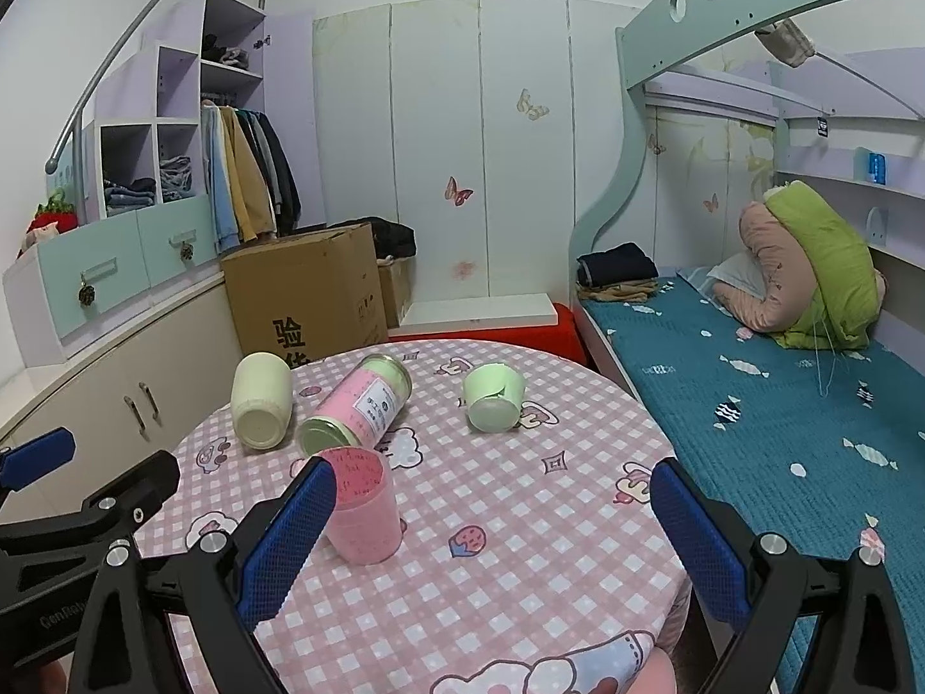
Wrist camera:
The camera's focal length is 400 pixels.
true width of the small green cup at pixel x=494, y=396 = 2.3 in.
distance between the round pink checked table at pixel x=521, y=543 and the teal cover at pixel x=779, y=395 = 37.7 in.
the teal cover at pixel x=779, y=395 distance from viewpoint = 33.5 in.
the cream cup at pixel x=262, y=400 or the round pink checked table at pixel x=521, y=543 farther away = The cream cup.
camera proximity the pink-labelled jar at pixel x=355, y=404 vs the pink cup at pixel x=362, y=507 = The pink cup.
